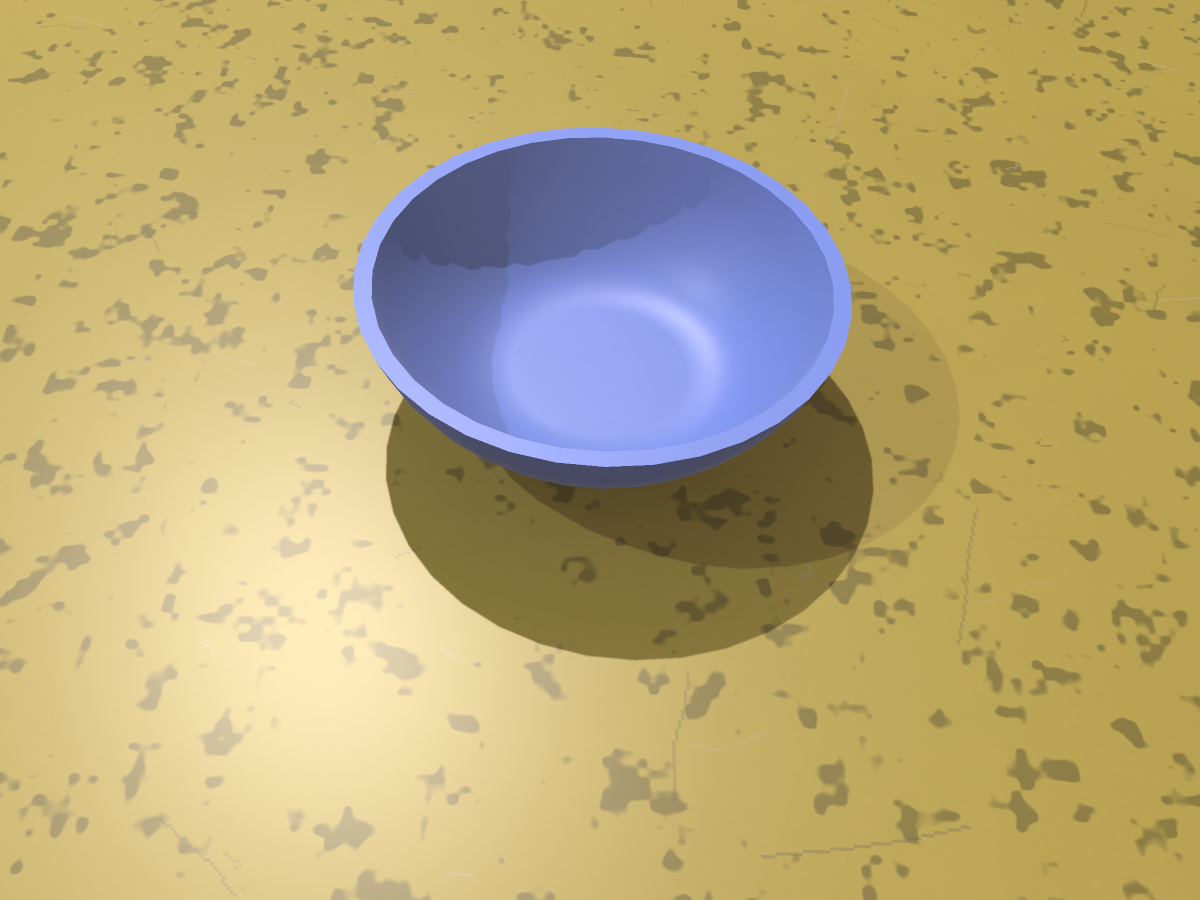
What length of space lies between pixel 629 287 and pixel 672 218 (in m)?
0.015

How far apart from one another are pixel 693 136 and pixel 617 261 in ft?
0.173

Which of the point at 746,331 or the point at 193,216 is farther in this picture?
the point at 193,216

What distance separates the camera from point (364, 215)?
0.285 m

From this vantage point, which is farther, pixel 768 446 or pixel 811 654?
pixel 768 446

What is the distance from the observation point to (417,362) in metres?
0.239

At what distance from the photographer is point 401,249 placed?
246 millimetres

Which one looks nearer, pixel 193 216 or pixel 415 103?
pixel 193 216

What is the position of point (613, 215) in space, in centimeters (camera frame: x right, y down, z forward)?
(0.3, -4.4, 26.7)

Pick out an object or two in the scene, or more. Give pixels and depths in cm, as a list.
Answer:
- bowl (602, 304): 26.4 cm

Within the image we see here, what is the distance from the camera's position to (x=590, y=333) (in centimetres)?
25.9

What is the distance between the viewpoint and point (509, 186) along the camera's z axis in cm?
26.2

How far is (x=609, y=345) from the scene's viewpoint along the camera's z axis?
257 mm

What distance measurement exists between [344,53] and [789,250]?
0.128 metres

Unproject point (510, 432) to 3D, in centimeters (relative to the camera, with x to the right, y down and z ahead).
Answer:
(-1.5, -0.3, 24.2)

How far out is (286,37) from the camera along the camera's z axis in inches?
12.80

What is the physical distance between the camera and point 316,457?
242mm

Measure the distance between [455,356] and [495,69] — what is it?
9.8 centimetres
